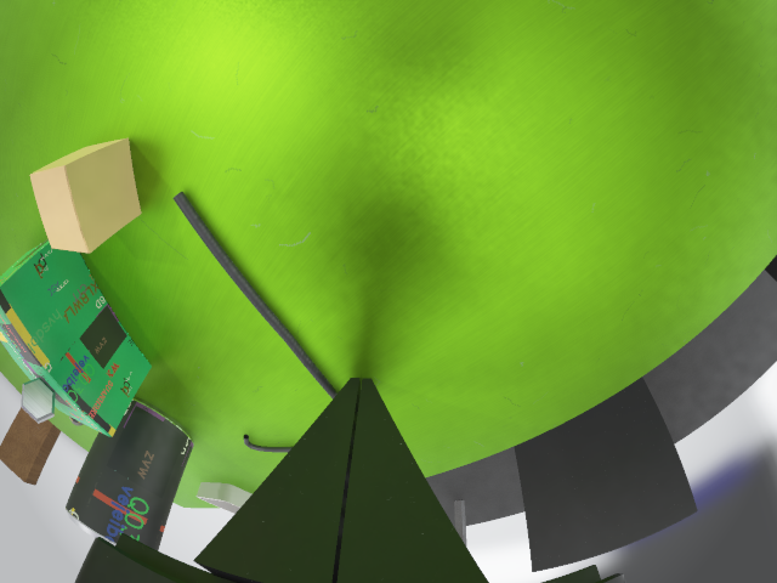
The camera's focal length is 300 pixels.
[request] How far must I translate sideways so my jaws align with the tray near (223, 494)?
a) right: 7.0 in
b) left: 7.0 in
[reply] b
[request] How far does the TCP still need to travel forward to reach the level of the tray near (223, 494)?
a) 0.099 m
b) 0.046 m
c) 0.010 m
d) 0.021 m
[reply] b
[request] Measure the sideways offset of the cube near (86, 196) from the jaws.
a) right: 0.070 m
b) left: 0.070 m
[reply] b
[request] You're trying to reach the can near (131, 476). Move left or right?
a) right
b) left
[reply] b
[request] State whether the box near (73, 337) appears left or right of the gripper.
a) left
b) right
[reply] a
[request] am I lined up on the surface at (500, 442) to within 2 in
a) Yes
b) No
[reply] b
